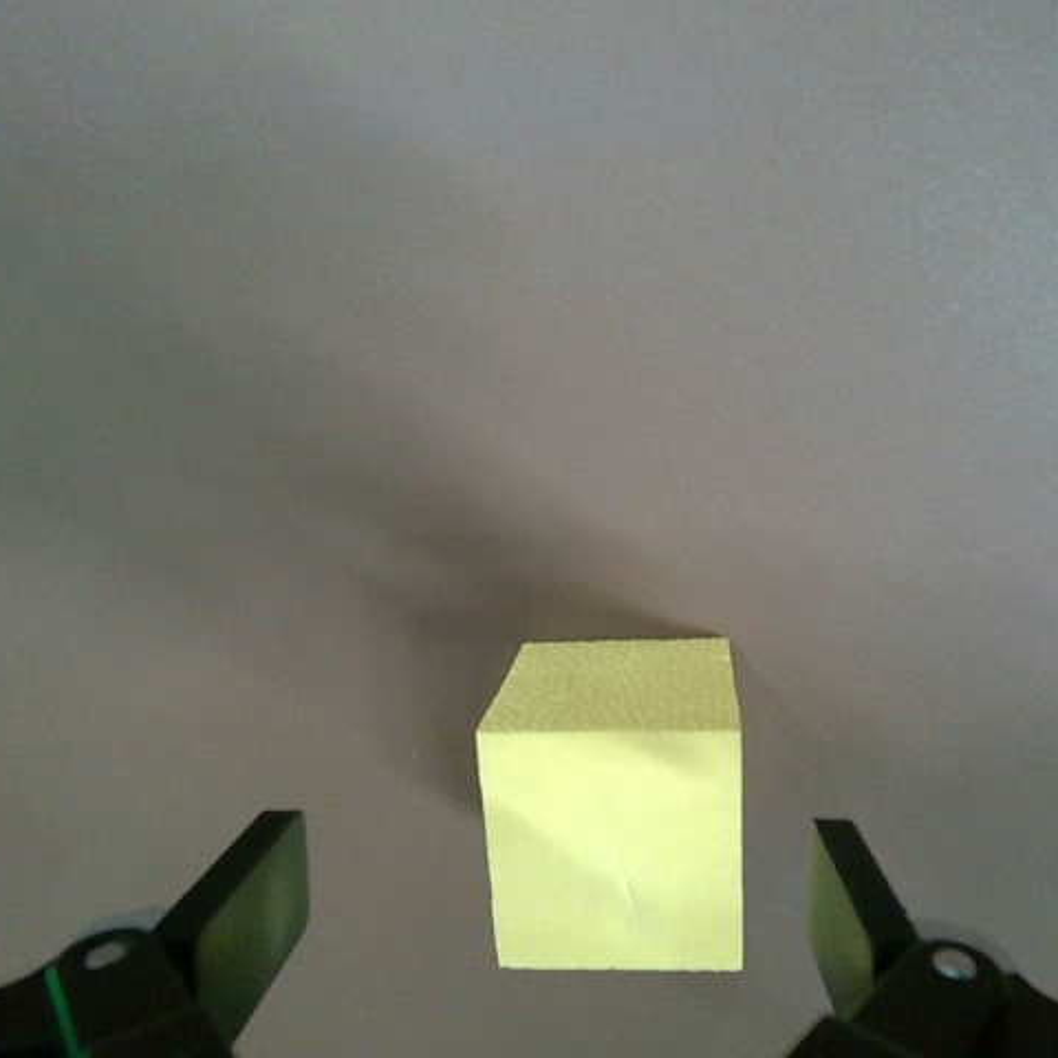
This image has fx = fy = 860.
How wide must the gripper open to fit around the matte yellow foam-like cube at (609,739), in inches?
2.3 inches.
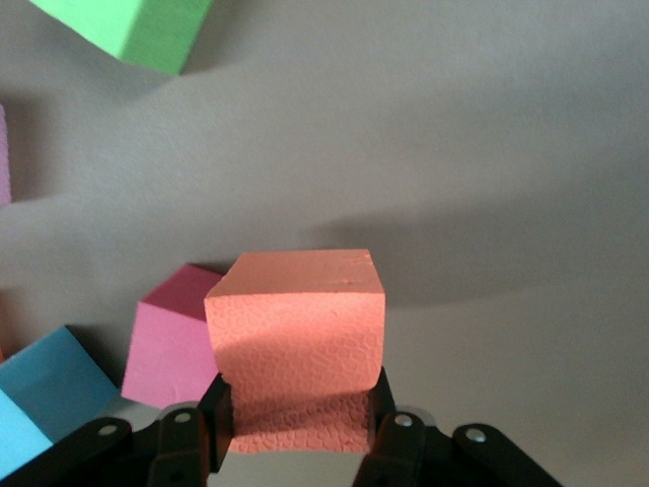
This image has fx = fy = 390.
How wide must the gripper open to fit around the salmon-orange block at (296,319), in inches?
2.2 inches.
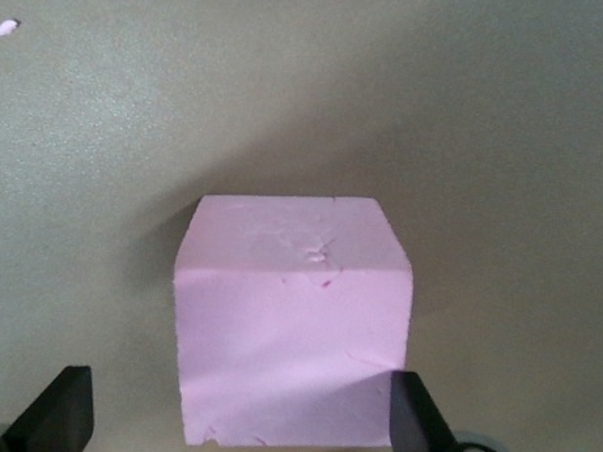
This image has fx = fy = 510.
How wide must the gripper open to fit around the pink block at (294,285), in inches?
2.5 inches.
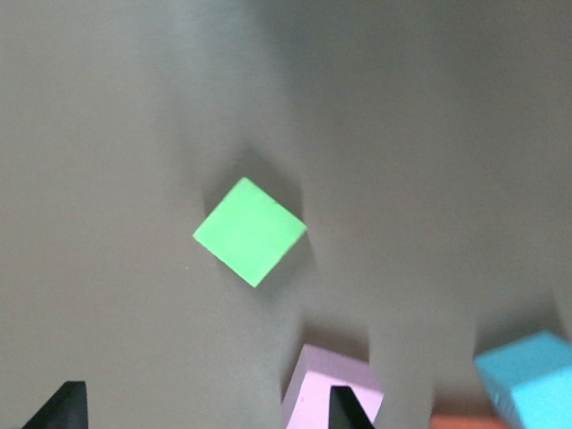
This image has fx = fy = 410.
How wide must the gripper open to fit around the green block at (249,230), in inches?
2.4 inches.
